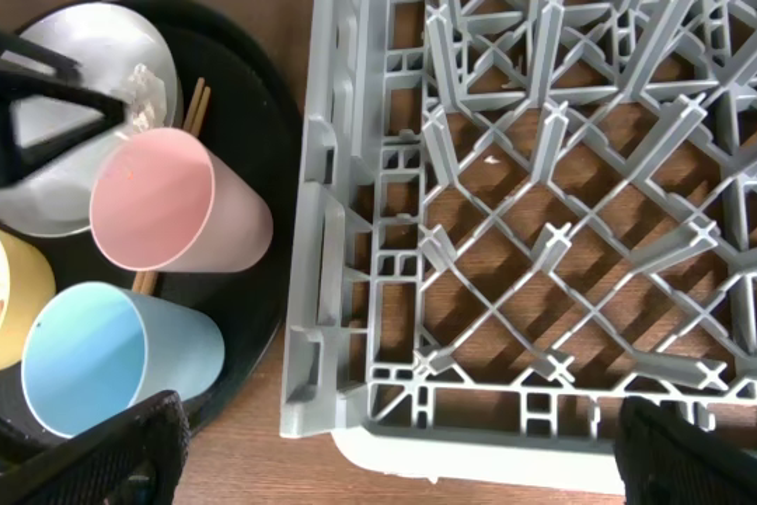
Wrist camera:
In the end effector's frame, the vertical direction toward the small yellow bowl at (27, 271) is down.
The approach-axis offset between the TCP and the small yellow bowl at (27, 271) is 8.5 in.
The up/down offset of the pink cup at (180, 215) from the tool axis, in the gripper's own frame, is 1.0 in down.
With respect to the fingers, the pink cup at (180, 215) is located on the left.
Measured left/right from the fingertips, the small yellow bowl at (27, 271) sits 10.6 in left.
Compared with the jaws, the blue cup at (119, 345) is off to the left.
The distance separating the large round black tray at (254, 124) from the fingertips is 11.6 in.
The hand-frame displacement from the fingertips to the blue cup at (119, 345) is 6.9 in left, 3.9 in down and 6.2 in forward.
